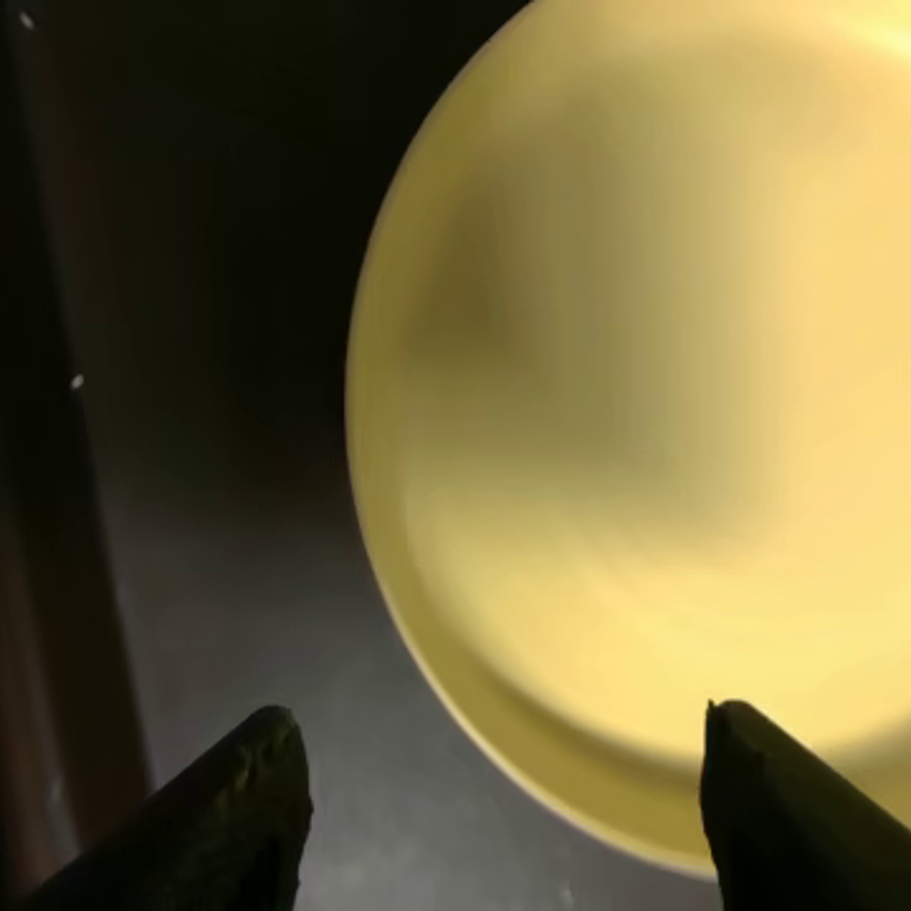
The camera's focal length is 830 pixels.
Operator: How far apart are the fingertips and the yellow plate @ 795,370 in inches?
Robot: 4.6
